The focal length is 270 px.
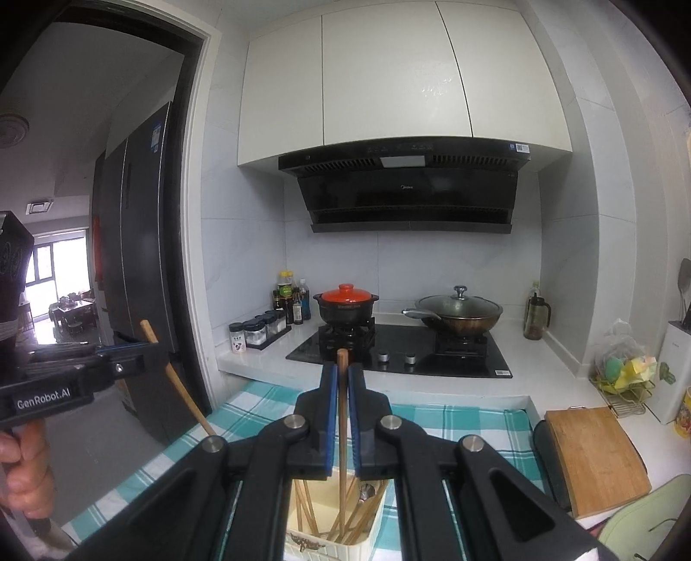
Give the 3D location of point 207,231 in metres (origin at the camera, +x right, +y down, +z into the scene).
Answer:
(-0.454, -0.229, 0.804)

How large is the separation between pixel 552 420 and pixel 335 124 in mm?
1038

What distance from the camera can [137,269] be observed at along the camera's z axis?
0.89 meters

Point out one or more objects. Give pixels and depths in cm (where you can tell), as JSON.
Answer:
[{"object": "spoon", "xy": [367, 492], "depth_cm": 30.0}, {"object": "counter", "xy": [454, 419], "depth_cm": 58.3}, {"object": "thinner chopstick", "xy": [342, 376]}]

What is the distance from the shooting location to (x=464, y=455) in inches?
2.40

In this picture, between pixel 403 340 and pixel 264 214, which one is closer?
pixel 403 340

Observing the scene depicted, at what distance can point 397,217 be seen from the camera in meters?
1.03

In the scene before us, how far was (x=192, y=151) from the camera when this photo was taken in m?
0.67

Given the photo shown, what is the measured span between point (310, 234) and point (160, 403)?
116.7cm

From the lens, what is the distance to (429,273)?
1.12m

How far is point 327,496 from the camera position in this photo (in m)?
0.35

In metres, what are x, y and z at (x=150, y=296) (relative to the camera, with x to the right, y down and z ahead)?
(-0.767, -0.008, 0.875)

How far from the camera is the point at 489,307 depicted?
789mm

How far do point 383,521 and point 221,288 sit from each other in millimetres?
862

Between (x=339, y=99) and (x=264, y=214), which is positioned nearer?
(x=339, y=99)

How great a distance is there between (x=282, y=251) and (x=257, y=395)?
2.515 feet

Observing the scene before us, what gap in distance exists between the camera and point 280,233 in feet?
4.15

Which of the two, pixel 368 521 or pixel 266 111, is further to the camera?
pixel 266 111
